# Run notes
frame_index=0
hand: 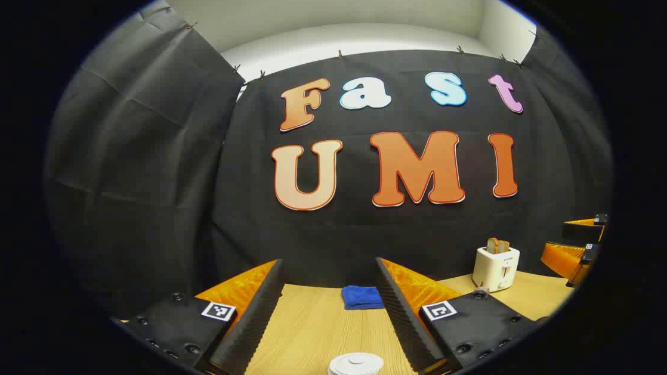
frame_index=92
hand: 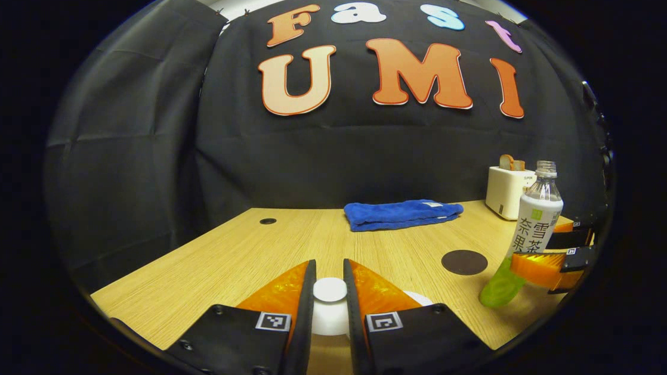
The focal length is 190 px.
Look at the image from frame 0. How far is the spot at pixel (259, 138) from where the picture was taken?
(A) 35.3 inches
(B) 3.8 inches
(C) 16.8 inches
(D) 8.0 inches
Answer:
(A) 35.3 inches
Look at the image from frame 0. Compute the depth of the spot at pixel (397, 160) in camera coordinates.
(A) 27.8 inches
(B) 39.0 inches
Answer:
(A) 27.8 inches
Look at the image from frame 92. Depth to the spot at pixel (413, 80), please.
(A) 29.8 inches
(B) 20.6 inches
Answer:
(B) 20.6 inches
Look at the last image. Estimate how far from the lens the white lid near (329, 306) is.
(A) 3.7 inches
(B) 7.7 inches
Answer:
(A) 3.7 inches
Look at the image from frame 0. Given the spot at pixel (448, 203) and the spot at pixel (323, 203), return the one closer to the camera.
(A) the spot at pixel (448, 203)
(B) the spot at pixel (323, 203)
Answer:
(A) the spot at pixel (448, 203)
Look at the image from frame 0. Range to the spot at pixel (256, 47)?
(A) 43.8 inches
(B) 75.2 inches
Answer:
(A) 43.8 inches
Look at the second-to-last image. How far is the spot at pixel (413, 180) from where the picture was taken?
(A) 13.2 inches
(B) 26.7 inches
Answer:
(B) 26.7 inches
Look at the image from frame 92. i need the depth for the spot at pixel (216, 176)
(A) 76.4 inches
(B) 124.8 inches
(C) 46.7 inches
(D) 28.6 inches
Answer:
(D) 28.6 inches
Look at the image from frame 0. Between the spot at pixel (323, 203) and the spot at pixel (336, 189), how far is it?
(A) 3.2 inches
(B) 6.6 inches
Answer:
(A) 3.2 inches
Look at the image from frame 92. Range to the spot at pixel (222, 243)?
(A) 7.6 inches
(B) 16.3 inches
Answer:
(B) 16.3 inches
